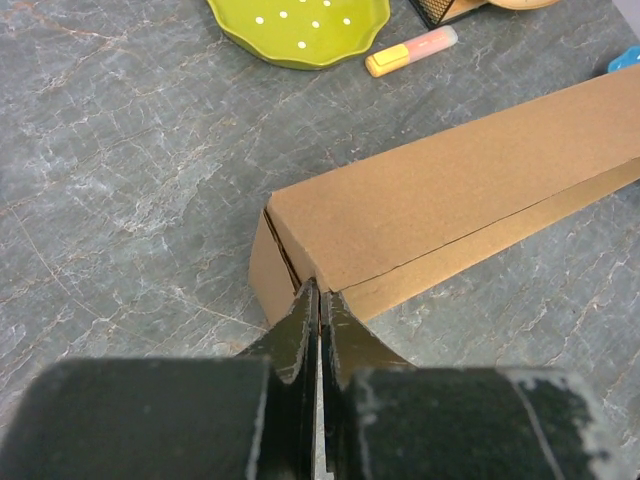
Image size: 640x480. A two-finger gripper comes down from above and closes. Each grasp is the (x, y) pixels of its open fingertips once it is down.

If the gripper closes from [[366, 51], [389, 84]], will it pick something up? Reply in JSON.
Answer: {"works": false, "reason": "off_balance"}

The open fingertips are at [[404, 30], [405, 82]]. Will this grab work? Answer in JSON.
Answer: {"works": true}

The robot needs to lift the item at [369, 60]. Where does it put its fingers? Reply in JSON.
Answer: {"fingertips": [[400, 37], [422, 70]]}

